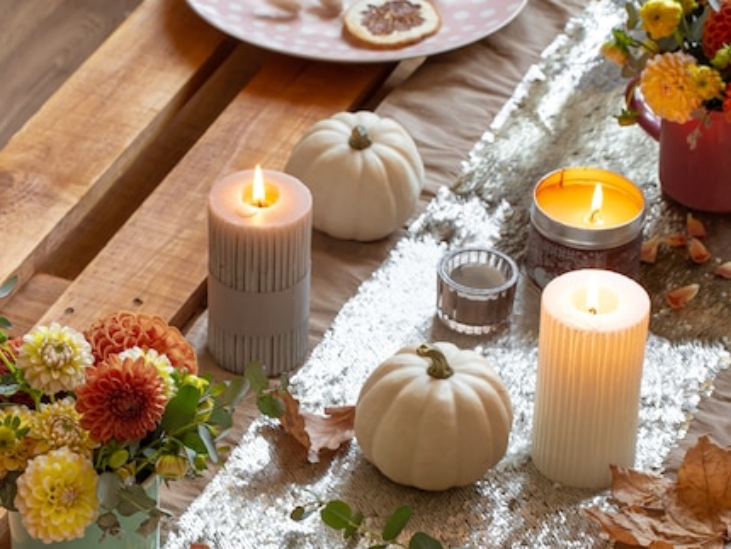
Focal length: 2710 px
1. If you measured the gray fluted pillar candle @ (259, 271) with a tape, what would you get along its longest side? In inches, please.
Roughly 5.8 inches
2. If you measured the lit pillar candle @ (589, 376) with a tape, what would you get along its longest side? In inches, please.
Roughly 5.8 inches
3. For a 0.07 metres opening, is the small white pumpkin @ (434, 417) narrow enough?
No
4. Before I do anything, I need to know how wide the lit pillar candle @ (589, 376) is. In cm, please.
Roughly 7.2 centimetres
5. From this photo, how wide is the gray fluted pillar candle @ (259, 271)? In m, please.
Roughly 0.071 metres
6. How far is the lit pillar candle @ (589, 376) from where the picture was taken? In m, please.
Roughly 1.850 metres
